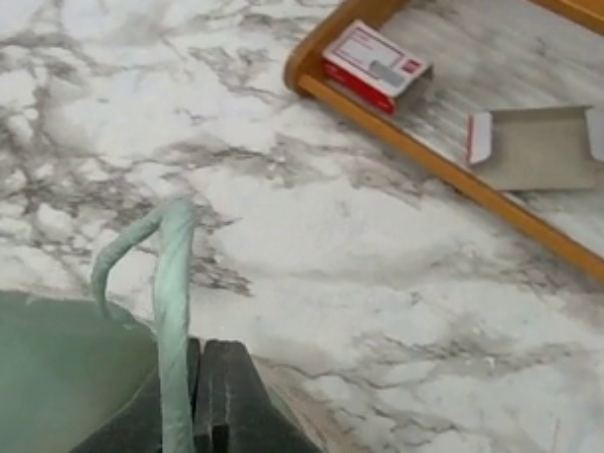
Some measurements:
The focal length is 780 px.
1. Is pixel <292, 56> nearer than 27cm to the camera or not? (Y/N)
N.
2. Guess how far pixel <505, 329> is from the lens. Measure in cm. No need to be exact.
About 45cm.
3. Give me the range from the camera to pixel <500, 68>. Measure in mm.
About 540mm.
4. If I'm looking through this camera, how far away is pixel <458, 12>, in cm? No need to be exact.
About 57cm.
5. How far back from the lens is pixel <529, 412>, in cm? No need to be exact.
About 43cm.
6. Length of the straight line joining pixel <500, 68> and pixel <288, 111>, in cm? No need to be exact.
About 15cm.
